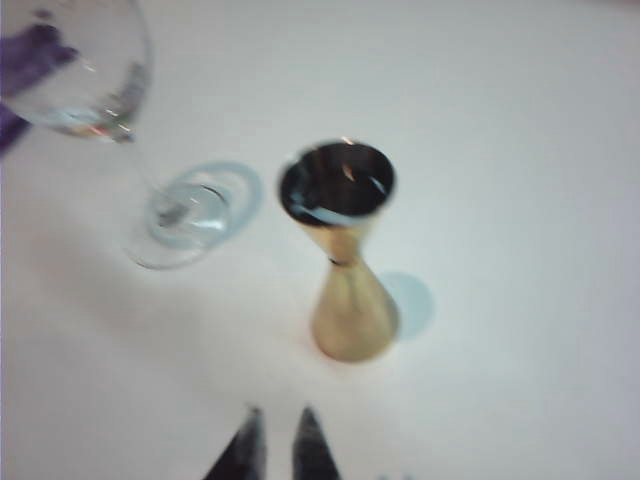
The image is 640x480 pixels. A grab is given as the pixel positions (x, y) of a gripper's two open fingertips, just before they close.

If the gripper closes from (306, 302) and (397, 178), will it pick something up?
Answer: Yes

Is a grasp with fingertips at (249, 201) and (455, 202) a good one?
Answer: Yes

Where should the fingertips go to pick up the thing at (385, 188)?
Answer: [[265, 245], [422, 215]]

